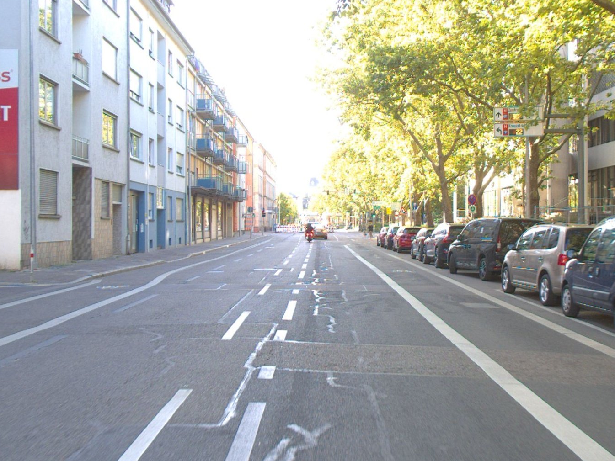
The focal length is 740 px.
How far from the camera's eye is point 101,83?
30.5 metres

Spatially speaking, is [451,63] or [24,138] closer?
[24,138]

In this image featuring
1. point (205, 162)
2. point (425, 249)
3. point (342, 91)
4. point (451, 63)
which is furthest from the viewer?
point (205, 162)

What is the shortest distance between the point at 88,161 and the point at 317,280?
13.9 meters

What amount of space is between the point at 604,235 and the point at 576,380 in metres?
4.99

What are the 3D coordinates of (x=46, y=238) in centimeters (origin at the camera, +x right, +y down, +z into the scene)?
(-848, 23, 2447)

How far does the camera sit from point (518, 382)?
23.3ft

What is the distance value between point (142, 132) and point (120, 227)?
5.50 m

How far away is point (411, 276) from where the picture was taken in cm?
2079

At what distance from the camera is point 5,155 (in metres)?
22.5

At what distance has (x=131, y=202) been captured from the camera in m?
34.8

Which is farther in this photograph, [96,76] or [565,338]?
[96,76]

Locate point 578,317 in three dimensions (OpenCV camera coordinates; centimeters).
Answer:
(459, 141, 1234)

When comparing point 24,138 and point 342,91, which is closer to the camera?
point 24,138

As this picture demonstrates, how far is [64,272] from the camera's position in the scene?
2216 centimetres

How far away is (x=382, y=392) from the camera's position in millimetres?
6758

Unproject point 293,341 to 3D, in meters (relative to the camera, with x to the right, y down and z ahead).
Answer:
(-0.18, 1.36, 9.49)

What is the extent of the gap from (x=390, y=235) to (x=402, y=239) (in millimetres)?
5436

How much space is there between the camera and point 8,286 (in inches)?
726

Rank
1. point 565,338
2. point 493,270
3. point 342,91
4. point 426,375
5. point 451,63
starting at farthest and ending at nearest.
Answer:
point 342,91, point 451,63, point 493,270, point 565,338, point 426,375

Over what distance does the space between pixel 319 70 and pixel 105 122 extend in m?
21.7

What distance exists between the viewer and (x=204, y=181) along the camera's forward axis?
5419 cm

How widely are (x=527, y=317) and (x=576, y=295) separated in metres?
1.22
